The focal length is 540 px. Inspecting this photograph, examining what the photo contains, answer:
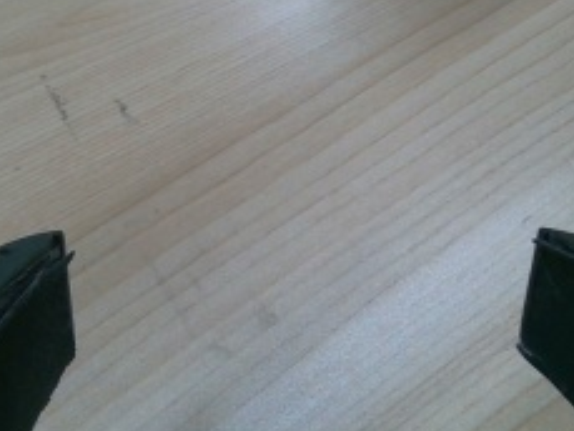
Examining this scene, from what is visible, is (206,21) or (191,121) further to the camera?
(206,21)

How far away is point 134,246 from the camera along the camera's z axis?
172 millimetres

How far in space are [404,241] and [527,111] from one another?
2.71 inches

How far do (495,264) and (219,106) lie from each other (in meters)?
0.11

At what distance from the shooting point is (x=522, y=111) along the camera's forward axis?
0.20 metres

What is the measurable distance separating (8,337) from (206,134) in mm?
132

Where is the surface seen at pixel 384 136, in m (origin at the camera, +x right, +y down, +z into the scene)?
(0.033, -0.027, 0.192)

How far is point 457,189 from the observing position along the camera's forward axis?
7.10 inches

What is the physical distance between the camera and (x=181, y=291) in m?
0.16

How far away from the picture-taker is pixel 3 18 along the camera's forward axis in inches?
9.19

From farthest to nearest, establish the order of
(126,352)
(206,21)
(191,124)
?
1. (206,21)
2. (191,124)
3. (126,352)

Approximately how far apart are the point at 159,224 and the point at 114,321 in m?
0.04

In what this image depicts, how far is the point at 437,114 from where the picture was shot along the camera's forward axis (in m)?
0.20

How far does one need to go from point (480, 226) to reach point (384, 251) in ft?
0.10

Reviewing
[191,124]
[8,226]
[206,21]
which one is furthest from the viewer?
[206,21]

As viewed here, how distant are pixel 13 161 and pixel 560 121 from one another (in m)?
0.19

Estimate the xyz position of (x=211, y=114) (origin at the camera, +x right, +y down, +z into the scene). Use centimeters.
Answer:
(-2.8, -3.8, 20.0)

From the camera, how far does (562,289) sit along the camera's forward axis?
0.09 m

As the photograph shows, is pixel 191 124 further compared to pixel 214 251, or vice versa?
pixel 191 124

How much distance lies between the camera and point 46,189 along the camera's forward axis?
0.607ft

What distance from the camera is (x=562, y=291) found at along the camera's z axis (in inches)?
3.57

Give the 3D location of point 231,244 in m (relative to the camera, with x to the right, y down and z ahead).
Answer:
(-0.018, 0.009, 0.172)

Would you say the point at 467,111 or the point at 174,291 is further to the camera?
the point at 467,111
